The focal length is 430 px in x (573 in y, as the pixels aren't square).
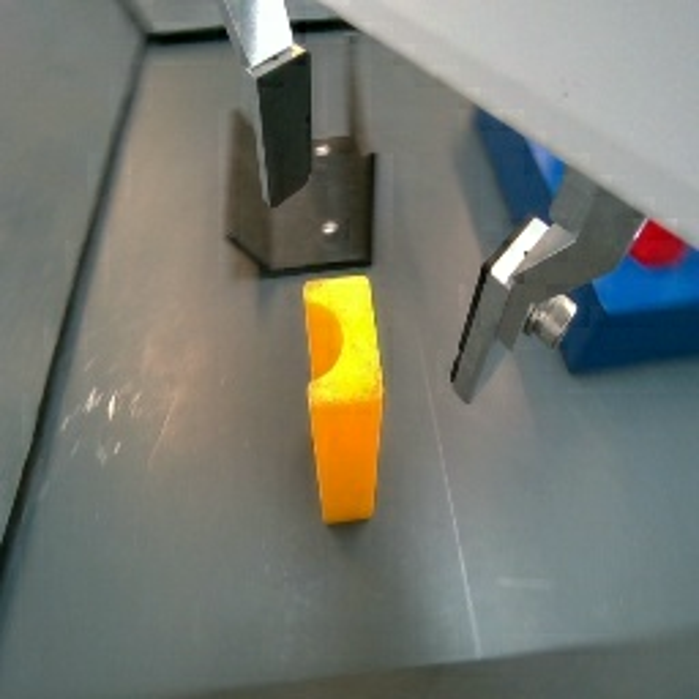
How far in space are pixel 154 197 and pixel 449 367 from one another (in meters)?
0.272

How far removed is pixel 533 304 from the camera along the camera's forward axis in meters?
0.104

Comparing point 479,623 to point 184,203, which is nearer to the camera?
point 479,623

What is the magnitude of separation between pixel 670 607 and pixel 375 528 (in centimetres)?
15.4

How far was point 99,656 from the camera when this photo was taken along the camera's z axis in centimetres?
21.4

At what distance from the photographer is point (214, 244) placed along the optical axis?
1.127 feet

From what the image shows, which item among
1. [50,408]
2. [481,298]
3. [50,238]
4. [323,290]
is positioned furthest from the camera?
[50,238]

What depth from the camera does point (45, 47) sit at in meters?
0.379

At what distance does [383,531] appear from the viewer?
0.786 feet

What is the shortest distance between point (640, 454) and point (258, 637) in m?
0.235

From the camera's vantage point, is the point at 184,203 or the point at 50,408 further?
the point at 184,203

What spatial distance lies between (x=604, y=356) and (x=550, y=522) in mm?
92

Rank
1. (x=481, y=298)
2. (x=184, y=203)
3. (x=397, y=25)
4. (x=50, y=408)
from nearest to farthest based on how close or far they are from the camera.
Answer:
(x=397, y=25) → (x=481, y=298) → (x=50, y=408) → (x=184, y=203)

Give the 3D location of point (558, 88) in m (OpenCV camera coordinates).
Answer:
(0.033, -0.030, 0.064)

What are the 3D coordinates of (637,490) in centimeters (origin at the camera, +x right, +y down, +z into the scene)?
(17.2, 6.0, 24.7)

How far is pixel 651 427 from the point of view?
0.264 meters

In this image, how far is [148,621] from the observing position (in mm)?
221

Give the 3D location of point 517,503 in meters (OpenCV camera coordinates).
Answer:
(0.101, 0.065, 0.245)

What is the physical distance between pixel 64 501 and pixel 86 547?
29 millimetres

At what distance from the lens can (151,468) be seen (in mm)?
259

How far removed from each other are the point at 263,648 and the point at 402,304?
189mm

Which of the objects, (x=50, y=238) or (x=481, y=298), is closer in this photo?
(x=481, y=298)

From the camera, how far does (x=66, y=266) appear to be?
0.315 meters
